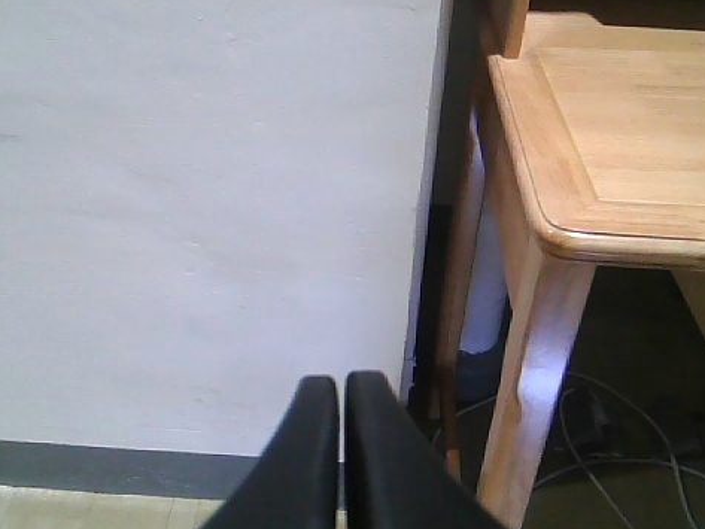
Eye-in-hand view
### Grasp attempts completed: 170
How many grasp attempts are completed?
170 grasp attempts have been completed.

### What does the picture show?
A dark two-fingered gripper points toward a pale wall, with a piece of wooden furniture on the right.

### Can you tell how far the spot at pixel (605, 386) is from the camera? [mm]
Maybe 1416 mm.

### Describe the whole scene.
A plain whitish wall with a dark grey strip along its base fills most of the left side. On the right is a light wooden table or desk, with cables on the floor in the shadow beneath it. Two dark gripper fingers reach up from the bottom of the view.

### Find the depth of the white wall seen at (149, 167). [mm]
Looks like 817 mm.

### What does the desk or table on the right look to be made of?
Light-coloured wood

